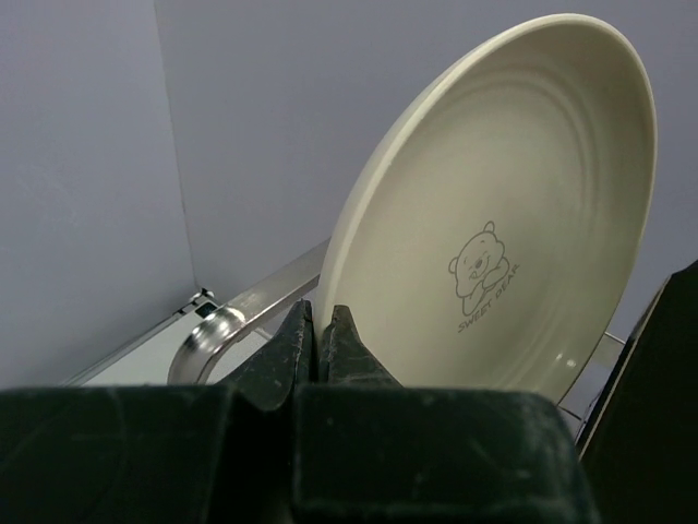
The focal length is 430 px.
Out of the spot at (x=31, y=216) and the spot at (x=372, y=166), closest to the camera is the spot at (x=372, y=166).
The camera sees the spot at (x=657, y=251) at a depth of 13.9 inches.
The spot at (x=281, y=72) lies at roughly 19.0 inches from the camera.
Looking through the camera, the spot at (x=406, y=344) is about 6.9 inches away.
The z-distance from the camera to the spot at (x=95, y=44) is 19.4 inches.
